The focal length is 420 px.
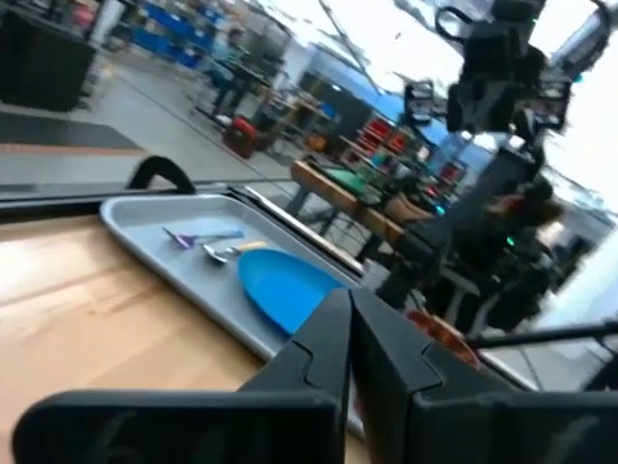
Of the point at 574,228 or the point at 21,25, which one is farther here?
the point at 574,228

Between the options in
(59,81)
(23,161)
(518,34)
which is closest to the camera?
(518,34)

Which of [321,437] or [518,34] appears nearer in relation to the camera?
[321,437]

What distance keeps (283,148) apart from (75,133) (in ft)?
9.900

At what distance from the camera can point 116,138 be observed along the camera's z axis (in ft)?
11.458

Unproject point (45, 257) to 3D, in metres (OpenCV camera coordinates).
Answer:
(-0.240, 0.023, 0.380)

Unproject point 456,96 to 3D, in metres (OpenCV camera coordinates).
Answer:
(0.171, -0.157, 0.480)

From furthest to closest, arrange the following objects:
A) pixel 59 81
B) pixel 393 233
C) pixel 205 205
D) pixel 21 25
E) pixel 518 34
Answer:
pixel 59 81 → pixel 21 25 → pixel 393 233 → pixel 205 205 → pixel 518 34

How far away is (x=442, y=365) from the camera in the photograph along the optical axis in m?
0.065

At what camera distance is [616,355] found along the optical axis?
66.9 cm

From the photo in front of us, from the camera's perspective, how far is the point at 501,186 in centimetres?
75.7

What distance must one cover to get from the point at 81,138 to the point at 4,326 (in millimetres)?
3267

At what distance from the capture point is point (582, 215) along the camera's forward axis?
4599 millimetres

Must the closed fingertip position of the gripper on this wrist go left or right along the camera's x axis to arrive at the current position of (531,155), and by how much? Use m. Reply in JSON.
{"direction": "right", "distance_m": 0.395}

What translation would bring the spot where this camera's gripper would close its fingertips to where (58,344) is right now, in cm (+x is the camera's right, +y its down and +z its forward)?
(-19.5, 6.3, 19.5)

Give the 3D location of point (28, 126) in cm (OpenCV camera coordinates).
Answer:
(-186.8, -70.0, 278.7)

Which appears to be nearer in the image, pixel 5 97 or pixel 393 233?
pixel 393 233

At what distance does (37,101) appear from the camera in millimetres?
3087

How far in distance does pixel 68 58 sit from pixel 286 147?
3.041m

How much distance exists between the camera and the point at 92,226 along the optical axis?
0.467 m

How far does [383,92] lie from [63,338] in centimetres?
553.6

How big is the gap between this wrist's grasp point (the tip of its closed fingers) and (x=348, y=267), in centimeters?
71.6

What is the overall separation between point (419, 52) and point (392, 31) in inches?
17.00

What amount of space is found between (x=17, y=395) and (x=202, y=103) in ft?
19.601

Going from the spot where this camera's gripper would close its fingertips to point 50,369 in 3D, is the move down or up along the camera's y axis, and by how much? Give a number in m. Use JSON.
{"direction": "down", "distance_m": 0.074}

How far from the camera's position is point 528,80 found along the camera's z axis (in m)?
0.511

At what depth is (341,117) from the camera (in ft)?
18.028
